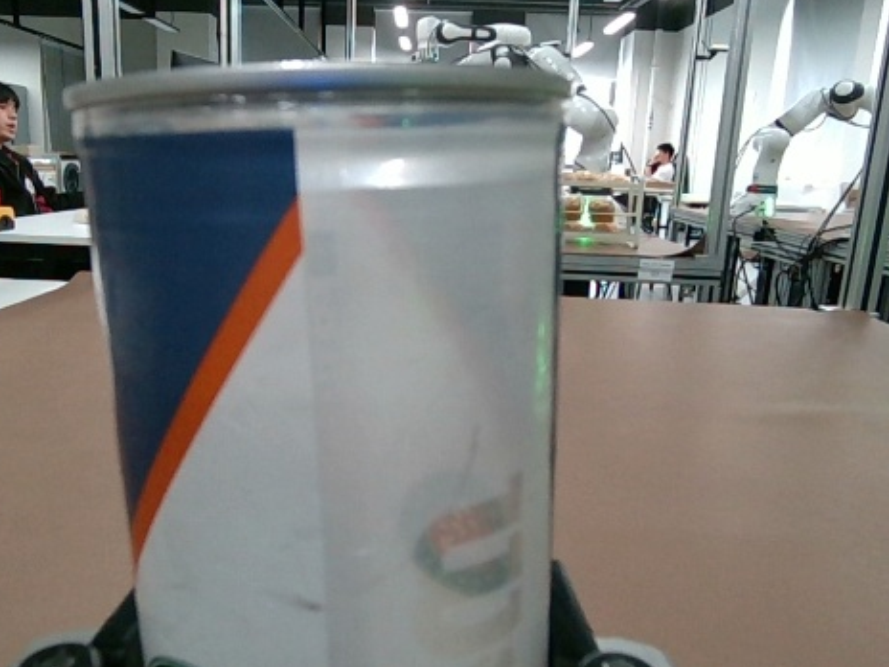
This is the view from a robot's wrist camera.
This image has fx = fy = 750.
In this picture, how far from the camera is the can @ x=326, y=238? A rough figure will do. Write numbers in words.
three inches
